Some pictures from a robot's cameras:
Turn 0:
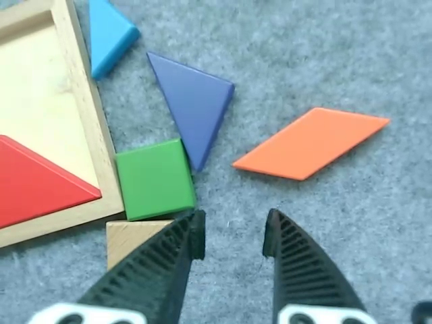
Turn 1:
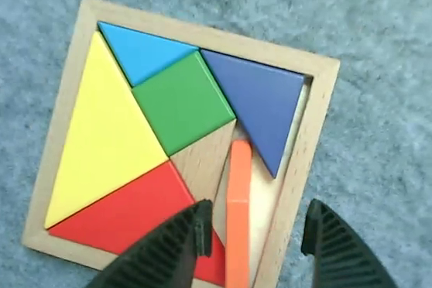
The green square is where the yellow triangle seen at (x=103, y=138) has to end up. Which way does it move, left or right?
right

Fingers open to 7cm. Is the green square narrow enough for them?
yes

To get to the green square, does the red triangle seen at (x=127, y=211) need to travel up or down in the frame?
up

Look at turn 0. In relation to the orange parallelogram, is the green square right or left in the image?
left

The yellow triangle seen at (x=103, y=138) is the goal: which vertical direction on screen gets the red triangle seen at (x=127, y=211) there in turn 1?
up

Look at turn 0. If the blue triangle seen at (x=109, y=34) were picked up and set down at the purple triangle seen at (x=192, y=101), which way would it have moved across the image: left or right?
right

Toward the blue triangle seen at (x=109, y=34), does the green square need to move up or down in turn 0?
up

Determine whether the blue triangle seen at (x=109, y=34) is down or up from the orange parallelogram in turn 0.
up

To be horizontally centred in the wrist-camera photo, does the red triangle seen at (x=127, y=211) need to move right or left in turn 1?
right

